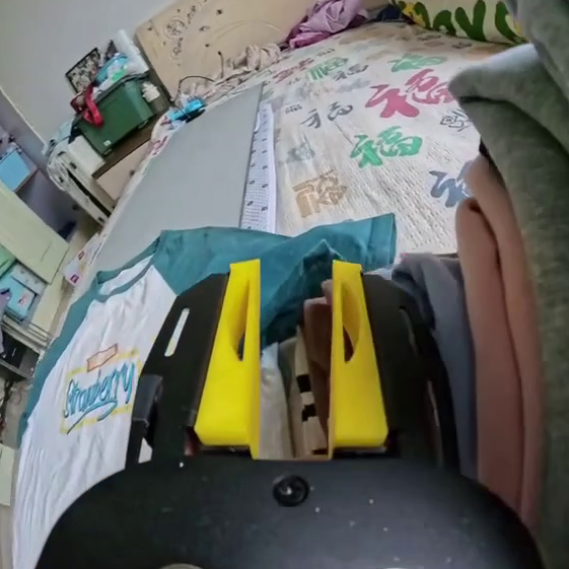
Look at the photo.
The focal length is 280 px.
Give the 3D distance separating the point at <267, 236> and the point at <276, 172>. (Unit: inches) Return JSON.
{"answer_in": 8.2}
How far away from the viewer does the point at <301, 58> sit (inches)? Return JSON.
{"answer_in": 51.5}
Relative to the camera, is the point at <128, 85> farther off than the point at <459, 92>? Return JSON.
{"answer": true}
The point at <267, 236> vs the point at <502, 181>: how much deeper into the scene is the first (inches)? Return JSON.
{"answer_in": 13.6}
Say the depth of the point at <422, 247>. (Unit: inches) Return JSON.
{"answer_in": 12.7}
